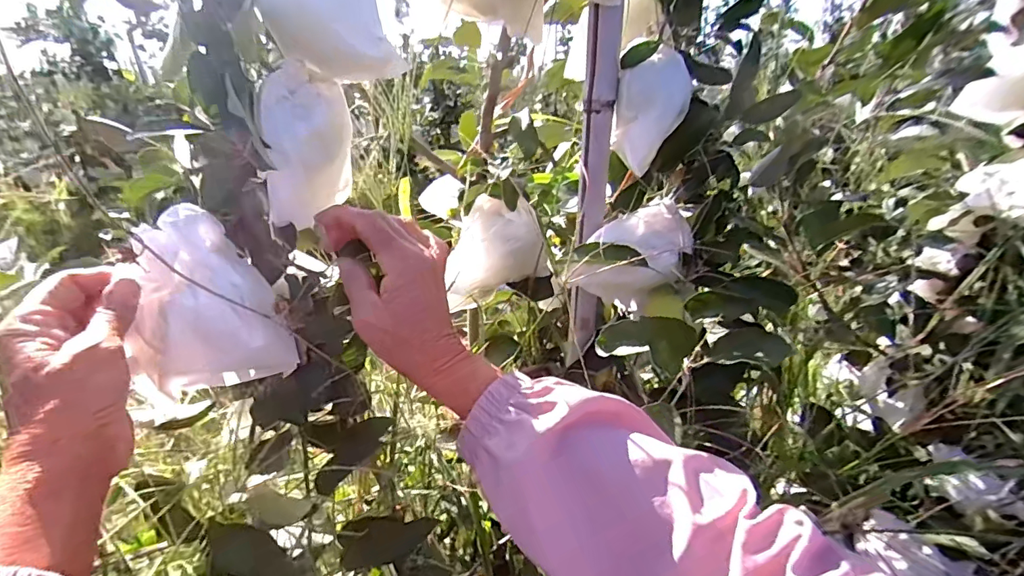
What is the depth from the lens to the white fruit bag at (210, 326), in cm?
33.2
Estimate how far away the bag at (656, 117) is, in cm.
43.2
